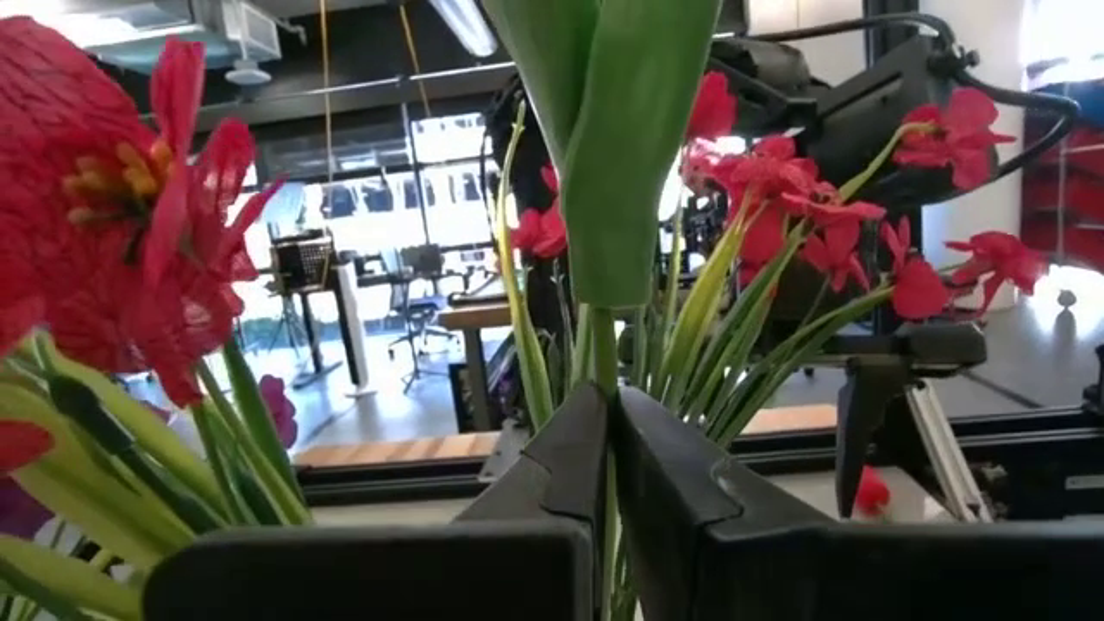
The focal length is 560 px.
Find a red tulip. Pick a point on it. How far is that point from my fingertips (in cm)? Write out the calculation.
Where the fingertips would meet: pixel (609, 413), depth ≈ 11.0 cm
Red tulip: pixel (953, 144), depth ≈ 24.1 cm
Ahead = object depth - fingertip depth = 24.1 - 11.0 = 13.1 cm
Right of the fingertips ≈ 16.2 cm
Down from the fingertips ≈ -9.4 cm
Total distance = √(ahead² + right² + down²) = √(13.1² + 16.2² + (-9.4)²) = 22.9 cm
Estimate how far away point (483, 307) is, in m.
1.969
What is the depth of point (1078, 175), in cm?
340.3
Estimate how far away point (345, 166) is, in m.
3.950
